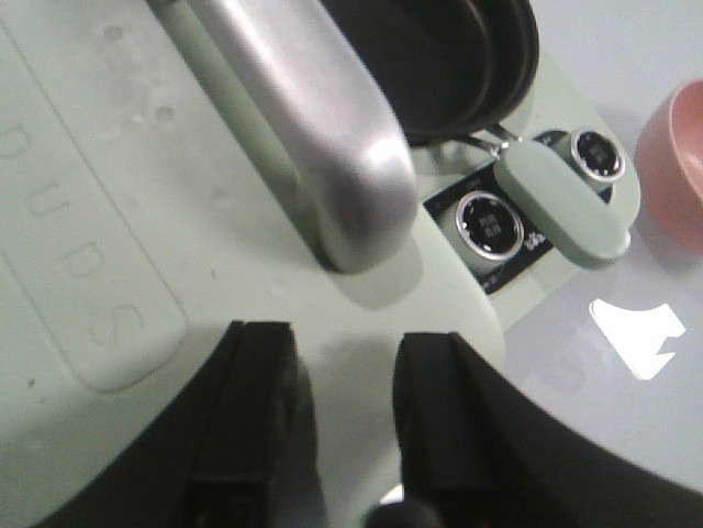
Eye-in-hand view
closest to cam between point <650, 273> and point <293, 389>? point <293, 389>
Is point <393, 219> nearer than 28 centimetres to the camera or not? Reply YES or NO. YES
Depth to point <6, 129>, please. 13.0 centimetres
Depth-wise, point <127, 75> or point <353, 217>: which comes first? point <353, 217>
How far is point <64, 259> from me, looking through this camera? 12.6 centimetres
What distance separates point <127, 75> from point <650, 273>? 33.9 centimetres
